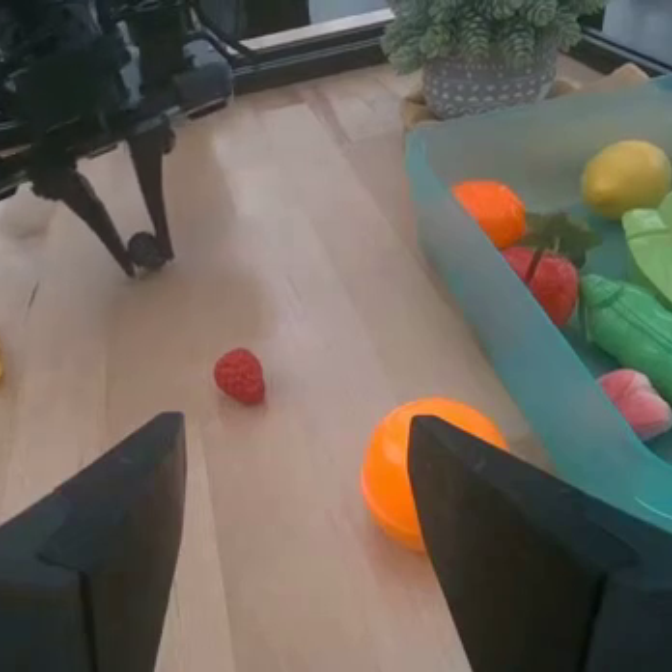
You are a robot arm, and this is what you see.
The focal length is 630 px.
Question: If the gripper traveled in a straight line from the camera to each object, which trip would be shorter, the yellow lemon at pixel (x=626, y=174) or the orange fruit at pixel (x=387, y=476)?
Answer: The orange fruit

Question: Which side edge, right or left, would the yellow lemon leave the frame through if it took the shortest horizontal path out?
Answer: Right

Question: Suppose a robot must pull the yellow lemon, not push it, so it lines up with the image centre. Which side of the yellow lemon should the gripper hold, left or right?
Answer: Left

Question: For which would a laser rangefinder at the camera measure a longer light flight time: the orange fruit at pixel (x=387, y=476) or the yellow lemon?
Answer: The yellow lemon

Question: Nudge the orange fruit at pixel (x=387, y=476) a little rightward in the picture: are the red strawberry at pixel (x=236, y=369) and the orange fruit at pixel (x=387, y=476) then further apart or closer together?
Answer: Further apart

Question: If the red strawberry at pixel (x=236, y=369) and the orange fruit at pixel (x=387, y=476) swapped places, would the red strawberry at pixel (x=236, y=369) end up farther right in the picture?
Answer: Yes

